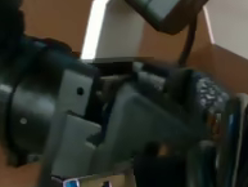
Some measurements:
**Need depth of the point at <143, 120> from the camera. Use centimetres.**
approximately 15.0 centimetres

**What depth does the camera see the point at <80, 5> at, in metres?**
approximately 1.004 metres

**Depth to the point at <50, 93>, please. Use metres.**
approximately 0.197 metres

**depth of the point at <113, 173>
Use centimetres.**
approximately 15.1 centimetres

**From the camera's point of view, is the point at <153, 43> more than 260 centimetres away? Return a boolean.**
false

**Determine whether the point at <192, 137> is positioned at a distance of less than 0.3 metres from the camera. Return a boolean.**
true

